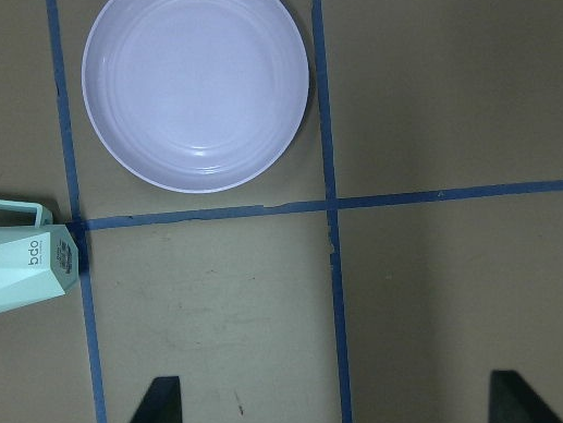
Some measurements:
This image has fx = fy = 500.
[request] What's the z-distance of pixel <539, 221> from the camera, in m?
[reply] around 0.469 m
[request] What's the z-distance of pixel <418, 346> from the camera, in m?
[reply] around 0.487 m
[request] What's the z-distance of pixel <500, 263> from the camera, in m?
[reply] around 0.475 m
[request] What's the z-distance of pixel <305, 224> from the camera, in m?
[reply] around 0.479 m
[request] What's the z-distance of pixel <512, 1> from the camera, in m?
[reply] around 0.449 m
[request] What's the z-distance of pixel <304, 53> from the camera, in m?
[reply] around 0.434 m
